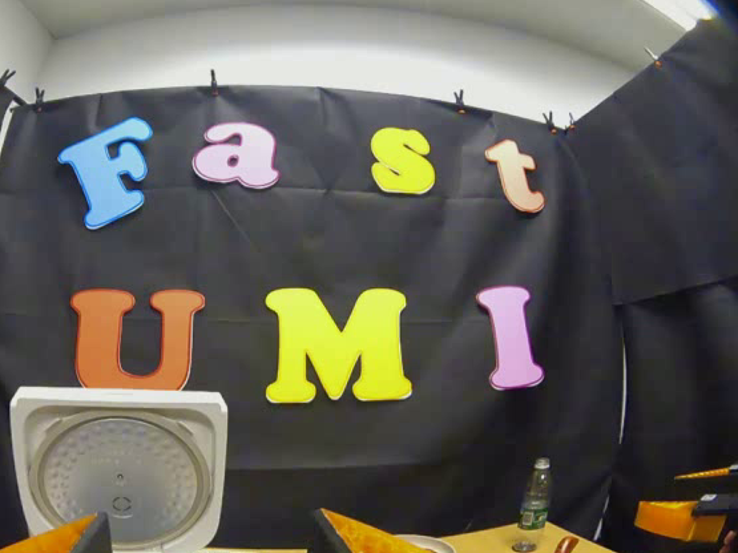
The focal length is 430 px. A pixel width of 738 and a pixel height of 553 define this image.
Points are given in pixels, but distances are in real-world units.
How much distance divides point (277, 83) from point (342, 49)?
1.605 feet

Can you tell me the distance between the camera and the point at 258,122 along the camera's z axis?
1.055 meters

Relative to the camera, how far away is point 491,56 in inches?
58.34

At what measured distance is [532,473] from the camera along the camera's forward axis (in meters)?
0.662

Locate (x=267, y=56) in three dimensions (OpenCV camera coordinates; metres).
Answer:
(-0.316, -1.028, 1.494)

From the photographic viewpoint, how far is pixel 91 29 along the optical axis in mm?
1449

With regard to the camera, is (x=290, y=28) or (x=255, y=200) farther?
(x=290, y=28)

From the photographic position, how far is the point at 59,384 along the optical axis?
0.703 meters

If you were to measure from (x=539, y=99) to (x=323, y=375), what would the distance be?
1.403m

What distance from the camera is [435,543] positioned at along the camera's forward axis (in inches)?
26.91

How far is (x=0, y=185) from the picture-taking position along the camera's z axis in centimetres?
76.0

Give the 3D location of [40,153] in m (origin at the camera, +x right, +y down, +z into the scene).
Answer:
(-0.820, -0.421, 0.842)

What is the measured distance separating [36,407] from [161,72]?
164.0 cm

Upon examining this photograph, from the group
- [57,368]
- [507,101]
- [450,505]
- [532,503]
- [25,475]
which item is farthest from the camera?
[507,101]

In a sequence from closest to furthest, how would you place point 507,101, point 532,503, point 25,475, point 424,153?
1. point 25,475
2. point 532,503
3. point 424,153
4. point 507,101

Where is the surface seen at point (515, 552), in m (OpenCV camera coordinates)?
(0.348, 0.569, 0.642)

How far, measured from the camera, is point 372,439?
0.880 m

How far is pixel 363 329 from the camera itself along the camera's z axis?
95.6 centimetres

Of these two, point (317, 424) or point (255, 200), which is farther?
point (255, 200)

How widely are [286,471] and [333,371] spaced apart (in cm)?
26.7

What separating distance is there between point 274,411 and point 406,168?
77.4 cm

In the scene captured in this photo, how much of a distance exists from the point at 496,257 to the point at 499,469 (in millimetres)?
603
